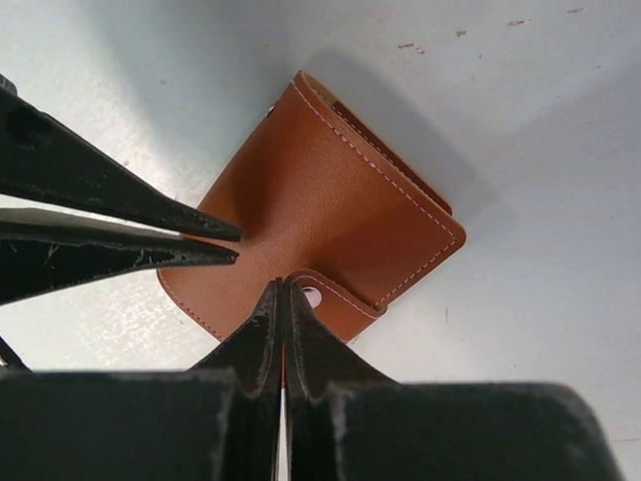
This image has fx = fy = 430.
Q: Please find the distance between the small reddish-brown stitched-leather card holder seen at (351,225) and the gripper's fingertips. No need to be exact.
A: approximately 3cm
